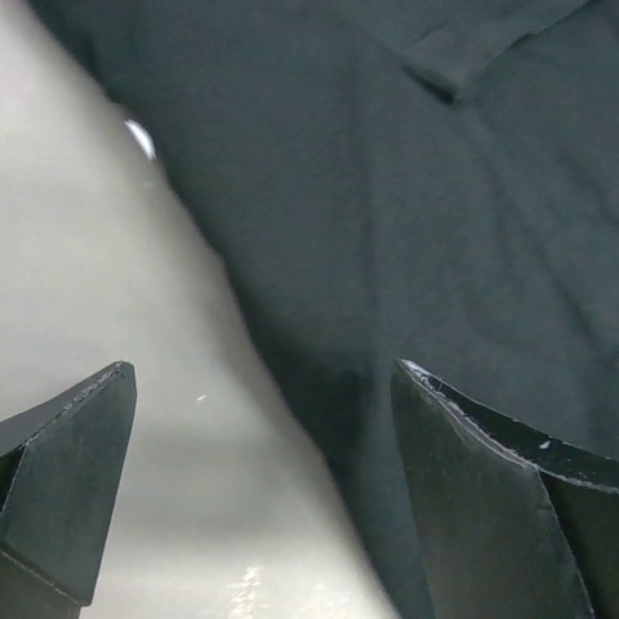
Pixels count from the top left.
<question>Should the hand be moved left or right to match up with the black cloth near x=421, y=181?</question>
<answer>right</answer>
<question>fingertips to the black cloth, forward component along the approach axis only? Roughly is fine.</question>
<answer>about 7 centimetres</answer>
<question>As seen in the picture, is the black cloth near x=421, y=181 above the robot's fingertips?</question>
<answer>yes</answer>
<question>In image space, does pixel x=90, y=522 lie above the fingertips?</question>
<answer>no</answer>
